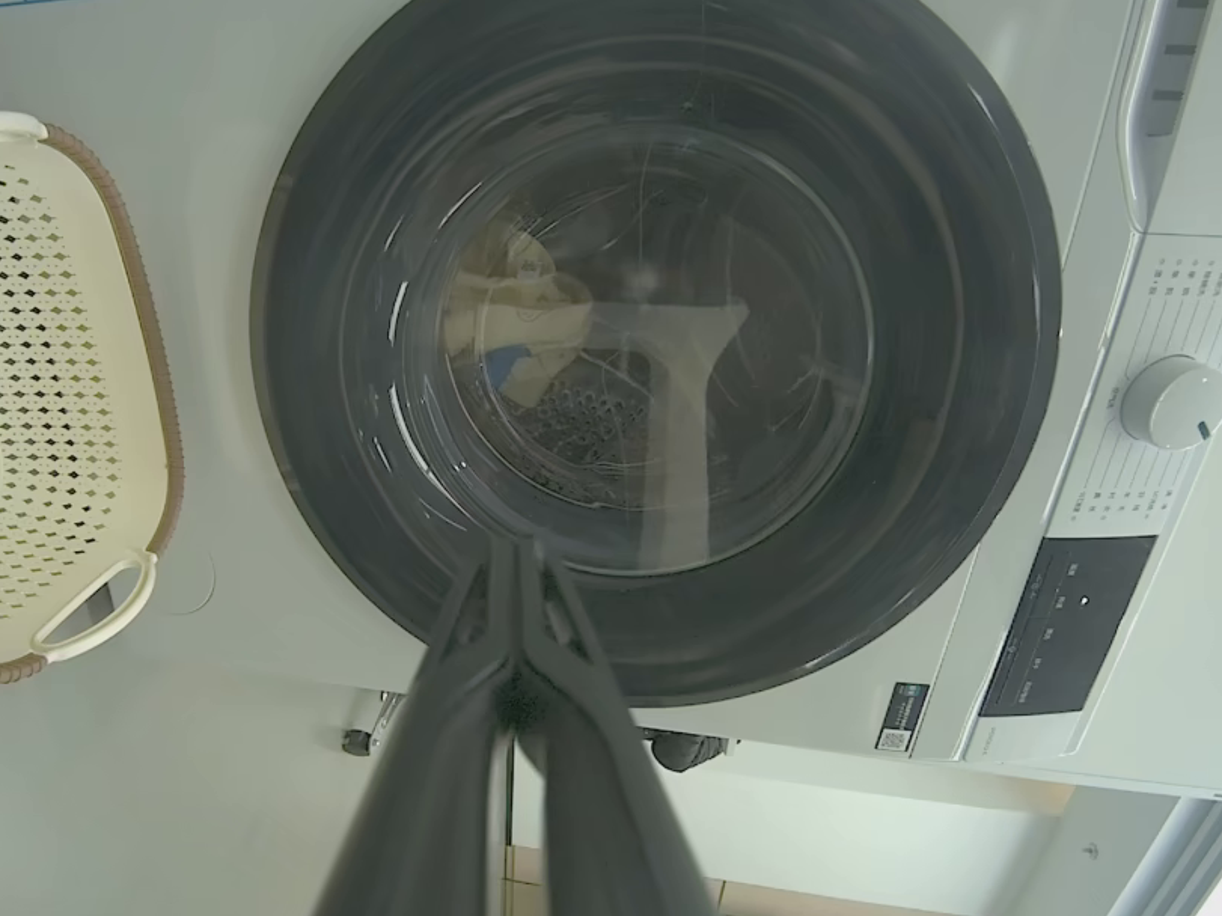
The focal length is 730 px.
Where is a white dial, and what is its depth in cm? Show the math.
Position in the image: (1174, 403)
Endpoints: (1130, 381), (1217, 425)
Apparent size = √((1217 - 1130)² + (425 - 381)²) = 97 px
True size ≈ 5.5 cm
Distance = focal length × true size / apparent size = 730 × 5.5 / 97 = 41.4 cm
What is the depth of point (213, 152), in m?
0.456
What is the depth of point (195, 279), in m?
0.491
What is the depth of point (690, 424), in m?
0.504
